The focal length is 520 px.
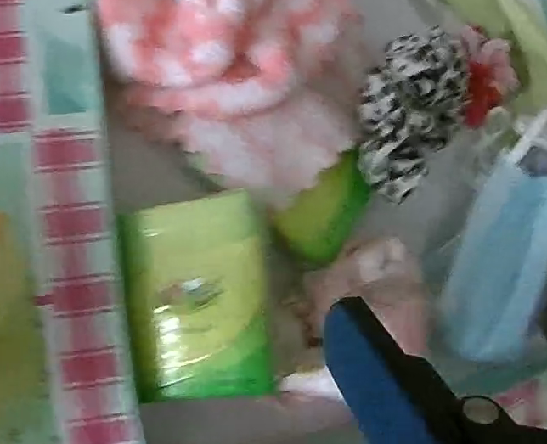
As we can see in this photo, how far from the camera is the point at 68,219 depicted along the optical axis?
18.1cm

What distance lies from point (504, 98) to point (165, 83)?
19.2cm

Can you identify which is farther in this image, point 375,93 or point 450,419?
point 375,93

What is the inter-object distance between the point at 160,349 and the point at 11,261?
0.064m

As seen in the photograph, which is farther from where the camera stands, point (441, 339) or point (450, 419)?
point (441, 339)

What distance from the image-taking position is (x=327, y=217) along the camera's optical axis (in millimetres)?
195

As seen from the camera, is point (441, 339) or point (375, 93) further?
point (441, 339)

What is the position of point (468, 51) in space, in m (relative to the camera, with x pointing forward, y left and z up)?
(0.250, -0.106, 0.083)

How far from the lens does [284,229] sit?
0.621 feet

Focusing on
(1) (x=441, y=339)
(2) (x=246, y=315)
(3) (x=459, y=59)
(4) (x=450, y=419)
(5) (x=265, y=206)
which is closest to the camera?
(4) (x=450, y=419)

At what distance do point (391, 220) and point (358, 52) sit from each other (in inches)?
3.04

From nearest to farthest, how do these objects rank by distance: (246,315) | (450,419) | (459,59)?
(450,419) → (246,315) → (459,59)

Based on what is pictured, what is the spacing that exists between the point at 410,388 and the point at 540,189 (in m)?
0.174

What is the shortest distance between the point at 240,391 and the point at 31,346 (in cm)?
7.8

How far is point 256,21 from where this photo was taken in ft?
0.556

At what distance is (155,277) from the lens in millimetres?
164

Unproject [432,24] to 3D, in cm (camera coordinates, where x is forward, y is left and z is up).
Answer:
(27.1, -9.5, 10.5)

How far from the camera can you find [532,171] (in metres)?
0.230

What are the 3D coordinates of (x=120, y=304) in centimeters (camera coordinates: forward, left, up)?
(15.9, 4.8, -2.7)

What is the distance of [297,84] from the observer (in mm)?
186

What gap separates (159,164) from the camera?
0.195 m

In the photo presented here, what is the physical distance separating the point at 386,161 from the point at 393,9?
4.80 inches

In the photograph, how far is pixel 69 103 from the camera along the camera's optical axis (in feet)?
0.606
